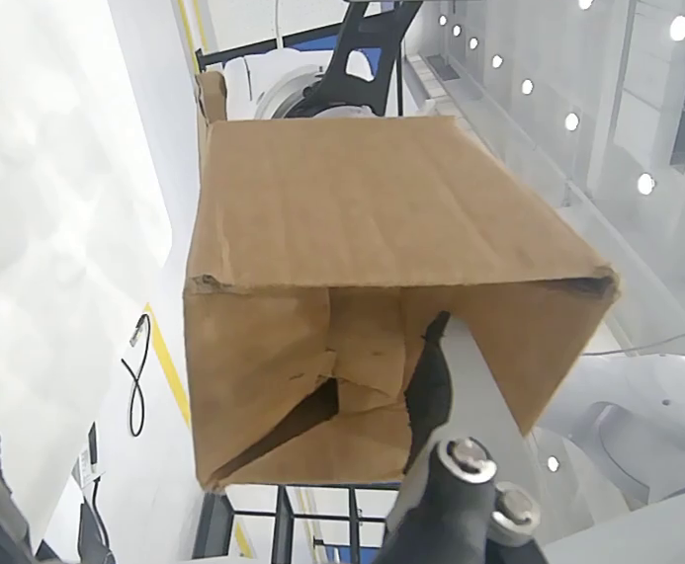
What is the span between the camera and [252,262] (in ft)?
0.321

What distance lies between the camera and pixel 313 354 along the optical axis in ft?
0.402

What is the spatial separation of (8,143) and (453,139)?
12.63 inches

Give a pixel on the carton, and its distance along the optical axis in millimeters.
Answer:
(367, 207), 121 millimeters

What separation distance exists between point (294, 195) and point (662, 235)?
5.866 m

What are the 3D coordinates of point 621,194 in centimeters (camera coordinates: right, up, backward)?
(274.2, 88.1, -559.9)

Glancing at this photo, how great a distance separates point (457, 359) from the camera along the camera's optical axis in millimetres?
113

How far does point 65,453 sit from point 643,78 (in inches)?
234.11

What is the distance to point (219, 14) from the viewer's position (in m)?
2.662

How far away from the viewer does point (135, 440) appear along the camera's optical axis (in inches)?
63.64

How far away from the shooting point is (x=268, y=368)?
4.62 inches

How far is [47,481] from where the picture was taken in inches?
13.05

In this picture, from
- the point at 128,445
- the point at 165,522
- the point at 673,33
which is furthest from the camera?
the point at 673,33

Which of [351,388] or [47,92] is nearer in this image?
[351,388]

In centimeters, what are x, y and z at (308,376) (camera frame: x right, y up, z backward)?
(-0.9, -2.5, -12.6)

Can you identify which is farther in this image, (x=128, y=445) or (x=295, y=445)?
(x=128, y=445)

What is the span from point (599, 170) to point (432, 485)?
252.43 inches

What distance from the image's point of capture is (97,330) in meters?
0.428
